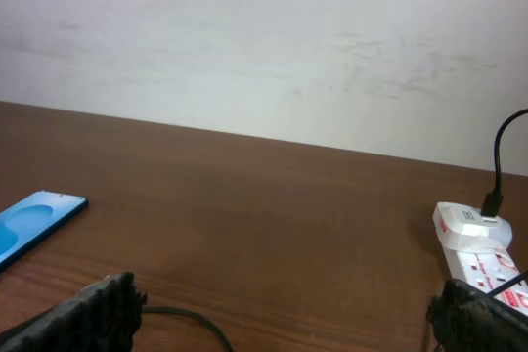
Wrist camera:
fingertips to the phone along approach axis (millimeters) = 211
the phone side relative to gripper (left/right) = left
